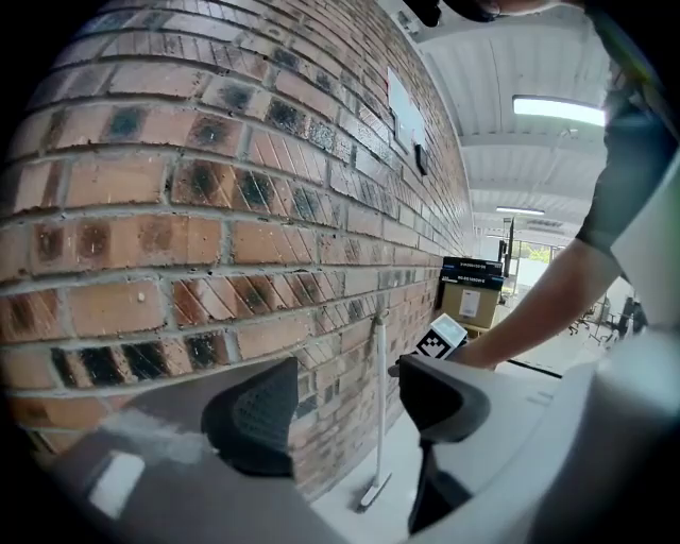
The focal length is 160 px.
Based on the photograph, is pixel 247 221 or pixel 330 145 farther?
pixel 330 145

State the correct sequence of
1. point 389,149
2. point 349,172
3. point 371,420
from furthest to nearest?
point 371,420
point 389,149
point 349,172

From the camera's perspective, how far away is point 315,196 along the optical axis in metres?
0.215

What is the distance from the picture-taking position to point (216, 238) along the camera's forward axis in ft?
0.451

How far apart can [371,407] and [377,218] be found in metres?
0.636

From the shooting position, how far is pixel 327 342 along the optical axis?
0.282 meters

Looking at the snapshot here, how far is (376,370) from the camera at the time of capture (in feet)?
1.511

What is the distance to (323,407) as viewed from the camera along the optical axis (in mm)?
300

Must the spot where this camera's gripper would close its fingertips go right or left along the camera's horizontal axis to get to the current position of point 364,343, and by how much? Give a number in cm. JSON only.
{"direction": "right", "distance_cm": 4.1}

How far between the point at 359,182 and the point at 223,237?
0.804 ft

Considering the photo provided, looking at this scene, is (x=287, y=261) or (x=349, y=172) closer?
(x=287, y=261)

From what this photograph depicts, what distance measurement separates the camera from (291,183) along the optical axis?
0.186m

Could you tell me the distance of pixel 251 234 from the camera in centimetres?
16.4

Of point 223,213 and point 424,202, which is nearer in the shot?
point 223,213

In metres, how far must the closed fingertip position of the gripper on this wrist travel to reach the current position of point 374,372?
0.424

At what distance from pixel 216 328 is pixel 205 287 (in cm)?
4.9

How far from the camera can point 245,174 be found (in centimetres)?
14.4

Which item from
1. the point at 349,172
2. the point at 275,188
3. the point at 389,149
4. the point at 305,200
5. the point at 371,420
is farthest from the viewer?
the point at 371,420

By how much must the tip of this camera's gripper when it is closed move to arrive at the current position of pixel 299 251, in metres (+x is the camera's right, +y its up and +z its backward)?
(-0.071, 0.089, -0.103)

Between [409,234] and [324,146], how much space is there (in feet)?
1.174

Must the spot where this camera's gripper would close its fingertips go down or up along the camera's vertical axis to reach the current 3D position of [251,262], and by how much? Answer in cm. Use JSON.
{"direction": "up", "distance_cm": 7.0}

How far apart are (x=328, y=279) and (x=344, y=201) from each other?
0.137 m

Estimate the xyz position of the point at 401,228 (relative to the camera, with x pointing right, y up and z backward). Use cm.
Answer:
(15.5, 13.5, -42.5)

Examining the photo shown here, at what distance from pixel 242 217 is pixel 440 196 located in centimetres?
90.1

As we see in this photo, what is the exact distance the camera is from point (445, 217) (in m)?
0.855

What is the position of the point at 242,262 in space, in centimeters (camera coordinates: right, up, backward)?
(-11.5, 1.6, -16.2)

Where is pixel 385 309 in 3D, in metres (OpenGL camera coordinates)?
(0.108, -0.088, -0.425)
